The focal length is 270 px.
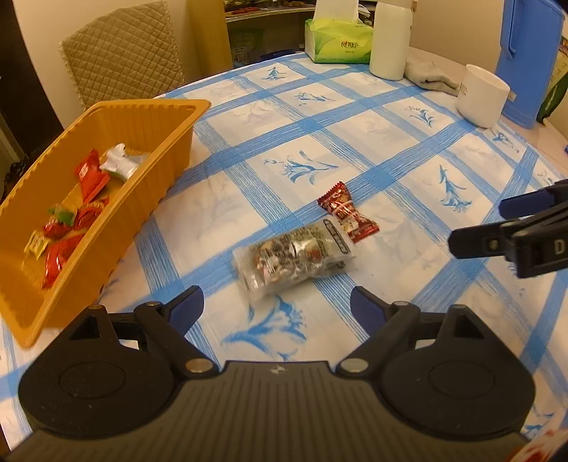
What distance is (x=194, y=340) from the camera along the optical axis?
0.17m

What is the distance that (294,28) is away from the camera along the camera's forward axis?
1128 millimetres

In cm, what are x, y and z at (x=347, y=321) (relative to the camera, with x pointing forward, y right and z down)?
(17.2, 4.9, 6.8)

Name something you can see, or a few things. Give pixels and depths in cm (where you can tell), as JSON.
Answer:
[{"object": "dark red wrapped candy", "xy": [348, 211], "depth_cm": 21.1}, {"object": "orange tray", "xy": [124, 213], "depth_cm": 19.0}, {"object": "blue jug", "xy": [529, 60]}]

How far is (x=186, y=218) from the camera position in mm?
235

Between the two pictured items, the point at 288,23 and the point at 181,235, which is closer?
the point at 181,235

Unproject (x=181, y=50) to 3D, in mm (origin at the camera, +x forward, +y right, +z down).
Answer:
(973, -444, -803)

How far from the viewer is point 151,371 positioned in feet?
0.17

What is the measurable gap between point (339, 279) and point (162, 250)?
0.493 ft

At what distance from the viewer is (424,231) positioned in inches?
8.32

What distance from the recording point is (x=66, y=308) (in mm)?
143

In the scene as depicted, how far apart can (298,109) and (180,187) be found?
0.19 m

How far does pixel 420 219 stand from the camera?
0.22 m

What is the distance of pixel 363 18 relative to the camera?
0.90m

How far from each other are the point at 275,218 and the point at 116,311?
0.525 feet

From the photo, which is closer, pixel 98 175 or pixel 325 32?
pixel 98 175

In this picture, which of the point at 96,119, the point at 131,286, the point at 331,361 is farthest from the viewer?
the point at 96,119

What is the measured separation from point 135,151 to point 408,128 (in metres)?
0.36
